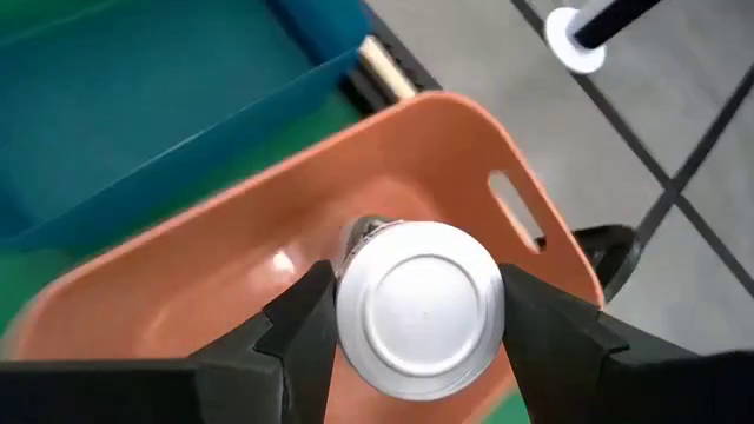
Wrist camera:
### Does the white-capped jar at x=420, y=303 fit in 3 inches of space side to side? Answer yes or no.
yes

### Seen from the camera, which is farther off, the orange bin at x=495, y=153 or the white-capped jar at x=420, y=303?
the orange bin

